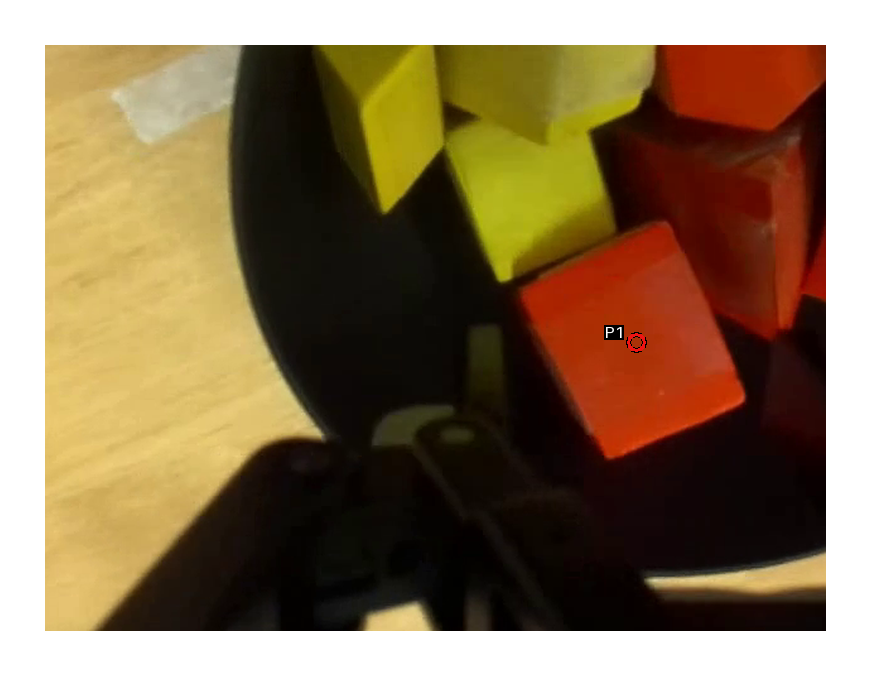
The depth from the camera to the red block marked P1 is 18.4 cm.
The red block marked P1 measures 3.4 cm across.
